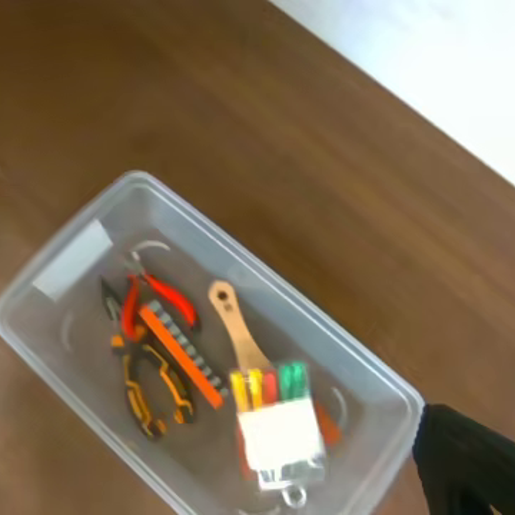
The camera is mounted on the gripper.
(1) Distance from the jaw tips to the container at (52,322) along the approach axis?
A) 636 mm B) 331 mm
Solution: B) 331 mm
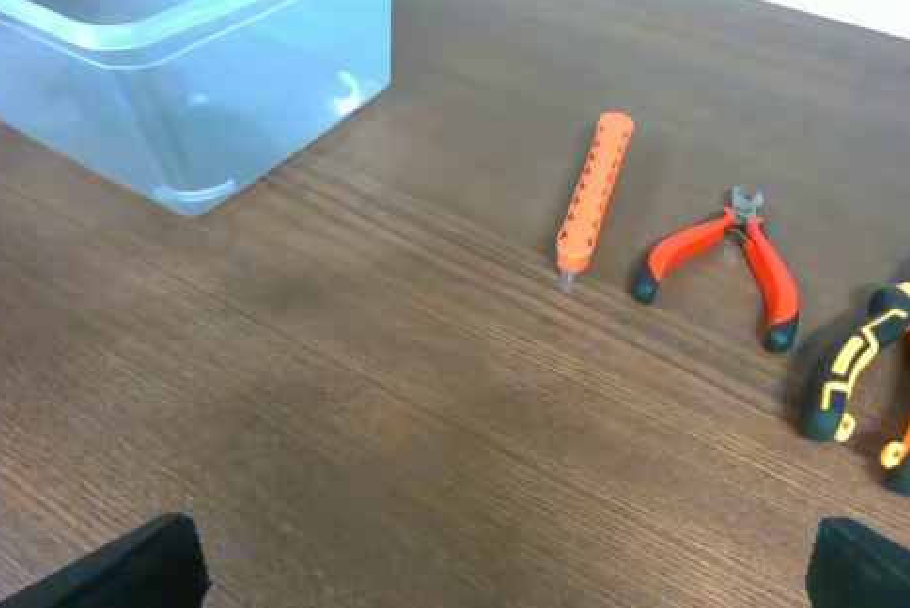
(2) Distance from the jaw tips to the container at (174,71) along the approach axis?
A) 56 mm B) 107 mm C) 205 mm
Solution: C) 205 mm
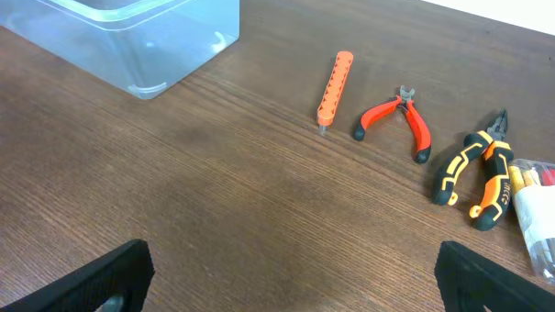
(3) Distance from the jaw tips to the container at (138,31) along the approach axis?
A) 361 mm B) 205 mm
Solution: B) 205 mm
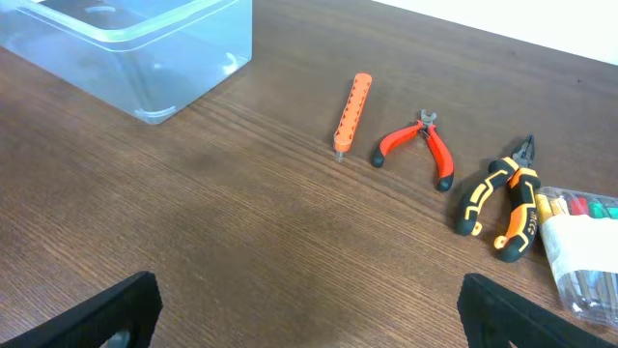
(4) Distance from the jaw tips to the container at (145,52) along the approach axis?
A) 115 mm B) 206 mm
Solution: B) 206 mm
